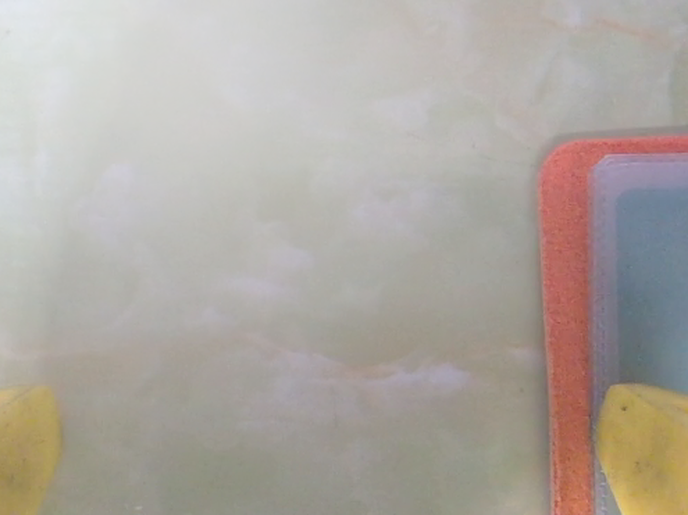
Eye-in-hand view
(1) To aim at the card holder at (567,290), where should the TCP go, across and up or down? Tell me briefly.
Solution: 43 millimeters to the right and 12 millimeters up, roughly.
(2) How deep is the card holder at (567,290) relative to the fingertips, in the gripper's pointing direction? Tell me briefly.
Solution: 11 millimeters along the approach axis.
